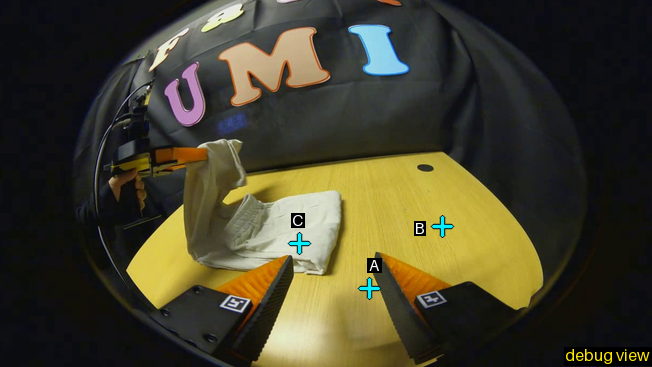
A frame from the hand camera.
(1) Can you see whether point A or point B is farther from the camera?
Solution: Point B.
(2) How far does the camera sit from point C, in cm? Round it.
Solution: 27 cm.
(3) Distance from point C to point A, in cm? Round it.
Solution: 14 cm.
